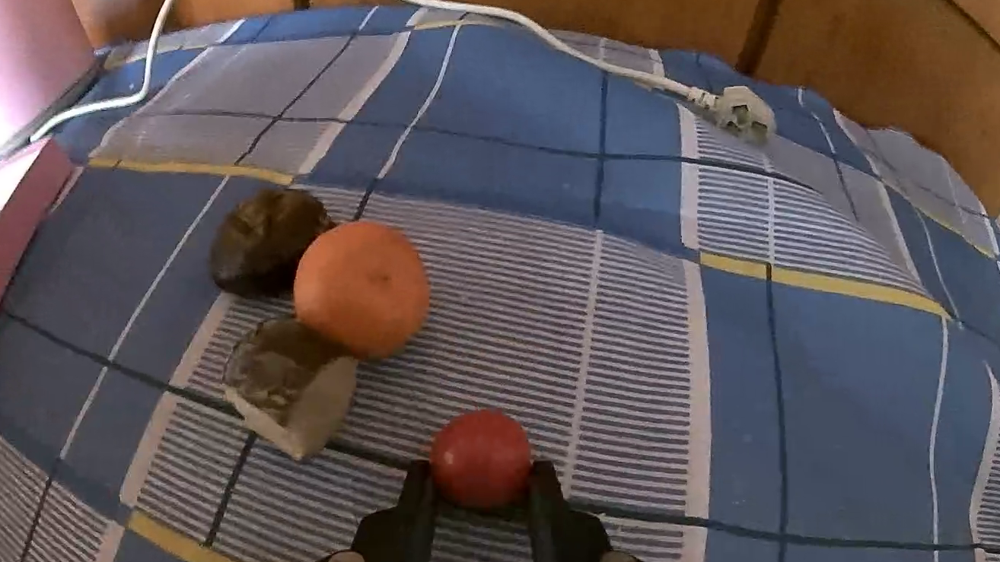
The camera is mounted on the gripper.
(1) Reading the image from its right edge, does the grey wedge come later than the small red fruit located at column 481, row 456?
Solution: yes
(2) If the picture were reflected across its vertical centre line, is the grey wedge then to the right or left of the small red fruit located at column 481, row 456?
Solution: right
